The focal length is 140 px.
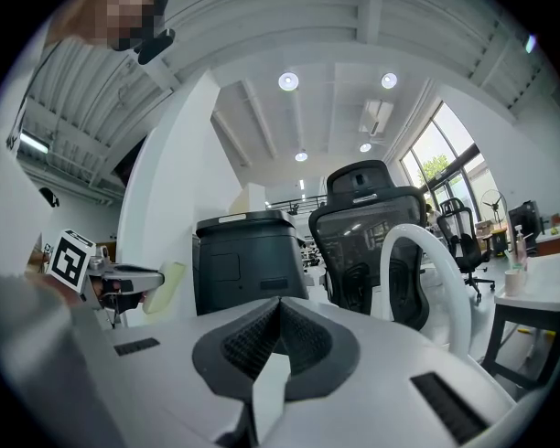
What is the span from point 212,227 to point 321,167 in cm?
636.6

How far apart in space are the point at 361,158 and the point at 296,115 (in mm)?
3639

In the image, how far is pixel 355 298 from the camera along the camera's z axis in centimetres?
55.8

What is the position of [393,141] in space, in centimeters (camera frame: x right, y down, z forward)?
(446.1, -329.7, 406.3)

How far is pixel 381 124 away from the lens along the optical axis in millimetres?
3995

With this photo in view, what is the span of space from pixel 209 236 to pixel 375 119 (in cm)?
589.3

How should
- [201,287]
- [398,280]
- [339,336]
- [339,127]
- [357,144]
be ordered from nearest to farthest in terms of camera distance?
[339,336]
[398,280]
[201,287]
[339,127]
[357,144]

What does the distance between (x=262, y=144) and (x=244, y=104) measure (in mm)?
1809

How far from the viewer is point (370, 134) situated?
4254 mm

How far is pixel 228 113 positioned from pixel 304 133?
3.061 m

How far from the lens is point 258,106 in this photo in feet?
13.271

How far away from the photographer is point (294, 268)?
2.003ft

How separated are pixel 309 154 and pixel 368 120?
2.887m

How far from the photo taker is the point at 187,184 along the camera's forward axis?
60.1 centimetres

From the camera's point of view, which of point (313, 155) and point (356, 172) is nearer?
point (356, 172)

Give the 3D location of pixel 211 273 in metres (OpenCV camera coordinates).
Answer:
(-0.332, 0.241, 0.608)

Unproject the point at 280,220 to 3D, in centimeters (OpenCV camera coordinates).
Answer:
(0.2, -1.5, 62.8)

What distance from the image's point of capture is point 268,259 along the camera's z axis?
1.964ft

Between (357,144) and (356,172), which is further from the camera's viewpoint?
(357,144)

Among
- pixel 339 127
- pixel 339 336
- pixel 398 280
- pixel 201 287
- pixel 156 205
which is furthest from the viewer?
pixel 339 127

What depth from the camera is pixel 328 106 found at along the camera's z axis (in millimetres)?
4068

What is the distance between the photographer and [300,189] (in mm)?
6307

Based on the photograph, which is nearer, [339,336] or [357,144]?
[339,336]
